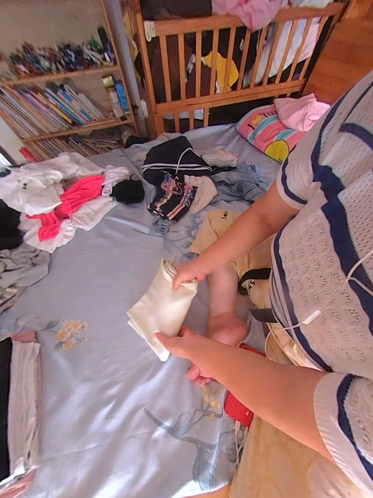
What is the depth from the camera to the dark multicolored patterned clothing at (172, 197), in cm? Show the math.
Opposite edges: (184, 176), (163, 219)
Physical size parallel to the image plane ~ 22.5 cm
Size in the image = sqrt((184 - 163)**2 + (219 - 176)**2) = 48 px
Focal length ~ 160 px
Depth = focal length * physical size / size in the image = 160 * 22.5 / 48 = 75.0 cm
